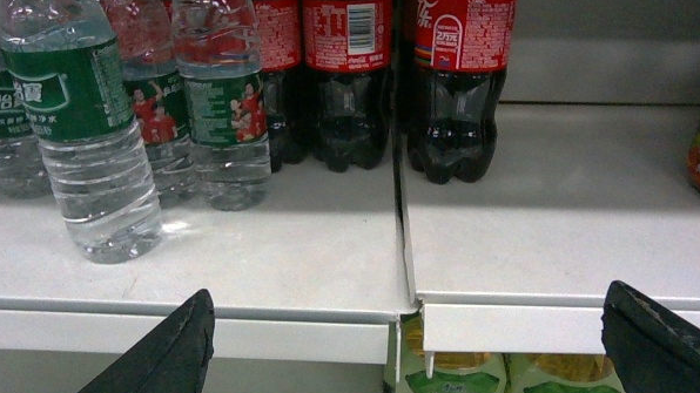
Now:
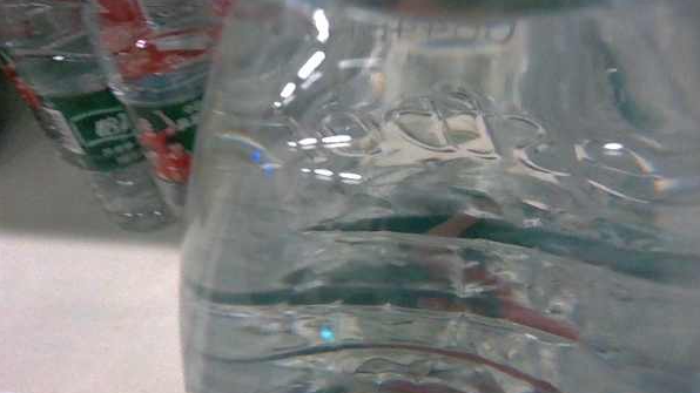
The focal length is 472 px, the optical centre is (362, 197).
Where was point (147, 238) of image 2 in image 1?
[28, 202]
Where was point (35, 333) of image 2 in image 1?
out of view
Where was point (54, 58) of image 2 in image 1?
out of view
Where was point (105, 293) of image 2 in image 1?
out of view
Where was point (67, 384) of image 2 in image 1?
out of view
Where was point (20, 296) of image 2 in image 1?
out of view
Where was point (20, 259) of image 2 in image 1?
out of view
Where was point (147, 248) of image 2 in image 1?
[27, 208]
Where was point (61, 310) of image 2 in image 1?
out of view
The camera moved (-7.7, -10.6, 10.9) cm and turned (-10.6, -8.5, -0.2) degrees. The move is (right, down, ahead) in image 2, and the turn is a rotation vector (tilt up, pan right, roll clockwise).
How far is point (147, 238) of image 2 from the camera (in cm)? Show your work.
Same point in image 1: (28, 202)
Lens distortion: small
Without the rotation = (28, 202) rotated by (10.6, 8.5, 0.2) degrees = (120, 116)
Parallax in y = 116 - 238 = -122 px
Pixels from centre = 116 - 197 = -81 px
Depth = (focal length × move down - pixels from centre × move ahead) / parallax = (472 × (-10.6) - (-81) × 10.9) / (-122) = (-5003.2 - (-882.9)) / (-122) = -4120.3 / (-122) = 33.8 cm
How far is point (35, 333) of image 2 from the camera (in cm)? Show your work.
Same point in image 1: out of view, so can't triangulate
Depth ≈ 28.3 cm
